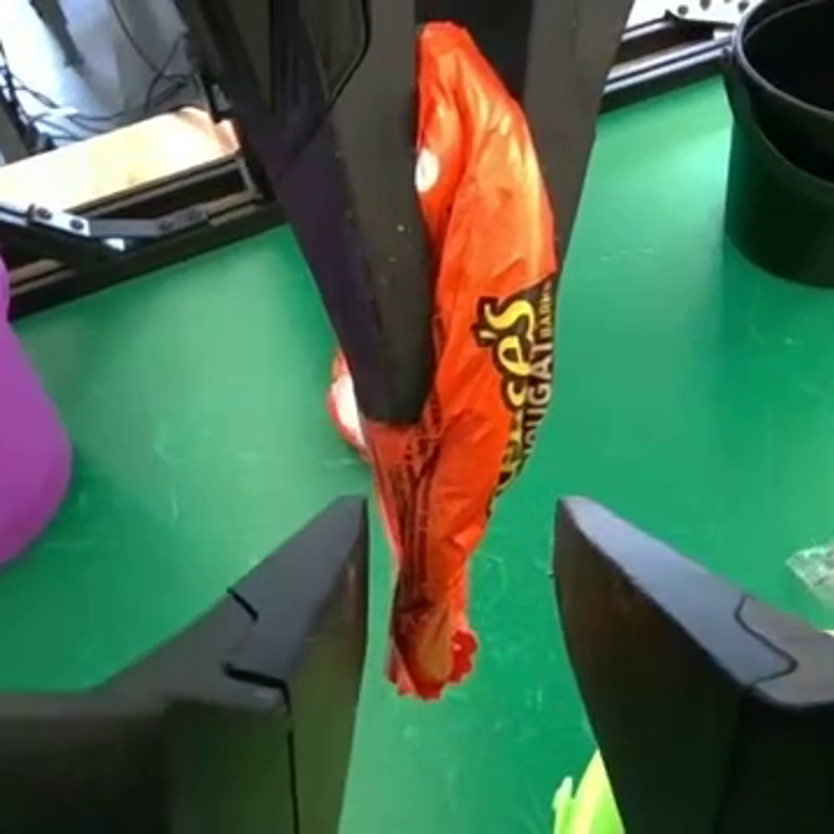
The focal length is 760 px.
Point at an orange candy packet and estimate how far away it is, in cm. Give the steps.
Location: (459, 348)
Edges: (418, 695), (502, 85)
Size in the image = sqrt((502 - 418)**2 + (695 - 85)**2) = 616 px
Real size ~ 7.6 cm
Distance = focal length * real size / size in the image = 760 * 7.6 / 616 = 9.4 cm
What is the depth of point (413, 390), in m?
0.090
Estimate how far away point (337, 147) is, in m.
0.081
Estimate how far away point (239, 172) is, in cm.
53.5
